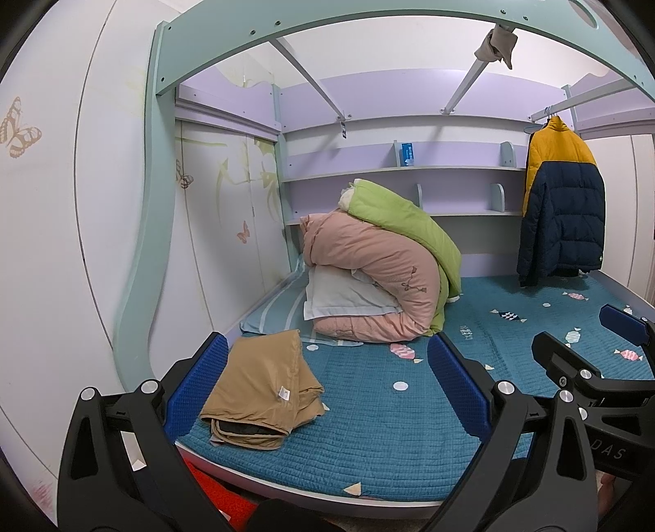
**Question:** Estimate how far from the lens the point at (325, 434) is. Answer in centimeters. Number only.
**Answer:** 52.6

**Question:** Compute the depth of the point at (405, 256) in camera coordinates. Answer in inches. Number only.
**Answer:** 33.3

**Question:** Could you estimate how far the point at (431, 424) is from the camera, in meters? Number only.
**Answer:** 0.503

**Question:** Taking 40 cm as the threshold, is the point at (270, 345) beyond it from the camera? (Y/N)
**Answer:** Y

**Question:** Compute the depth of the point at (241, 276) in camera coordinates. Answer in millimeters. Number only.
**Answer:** 1060

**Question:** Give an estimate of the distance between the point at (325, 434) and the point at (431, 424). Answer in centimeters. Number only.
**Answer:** 27.1

